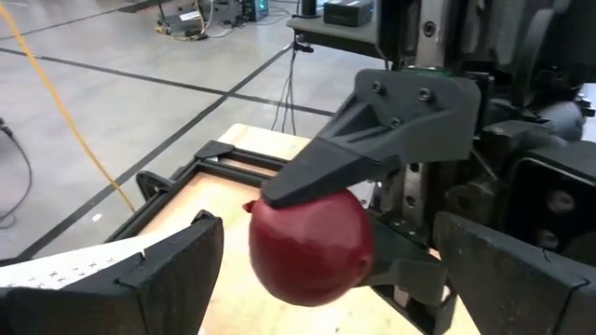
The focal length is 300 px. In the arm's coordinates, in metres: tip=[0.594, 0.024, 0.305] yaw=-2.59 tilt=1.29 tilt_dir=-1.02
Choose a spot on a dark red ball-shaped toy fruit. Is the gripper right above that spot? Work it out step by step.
Dark red ball-shaped toy fruit: pixel (311, 243)
Going straight down, the gripper lands at: (328, 222)
Gap right in the image ≈ -0.006 m
Gap up in the image ≈ -0.012 m
Image right, in the arm's axes = (cos(yaw), sin(yaw)) = (cos(-2.59), sin(-2.59)) = (-0.852, -0.524)
Image up, in the arm's axes = (-sin(yaw), cos(yaw)) = (0.524, -0.852)
Move = gap right × image right + gap up × image up = -0.006 × (-0.852, -0.524) + (-0.012) × (0.524, -0.852) = (-0.001, 0.013) m
Goal = tip + move = (0.594, 0.024) + (-0.001, 0.013) = (0.593, 0.037) m
Distance to move = √((-0.001)² + 0.013²) = 0.013 m
Lined up (within 0.02 m)? 0.013 < 0.02, so yes
